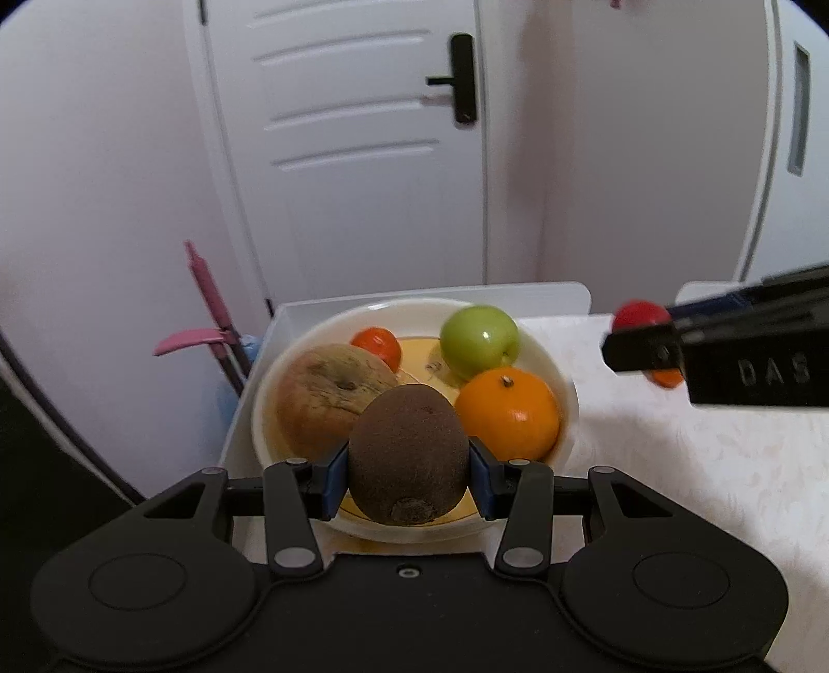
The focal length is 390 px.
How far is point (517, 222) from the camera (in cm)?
114.8
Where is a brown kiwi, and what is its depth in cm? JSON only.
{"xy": [410, 442], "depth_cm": 12.5}
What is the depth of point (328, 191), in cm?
106.6
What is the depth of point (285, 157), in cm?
98.3
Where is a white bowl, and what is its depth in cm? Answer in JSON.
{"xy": [424, 316], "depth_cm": 30.9}
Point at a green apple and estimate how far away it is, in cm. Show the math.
Position in the image: (479, 337)
Endpoints: (441, 352), (516, 326)
Size in pixels = √((516 − 441)² + (352 − 326)²) = 79 px
True size ≈ 5.4 cm
Depth = focal length × true size ÷ size in pixels = 390 × 5.4 ÷ 79 = 26.7 cm
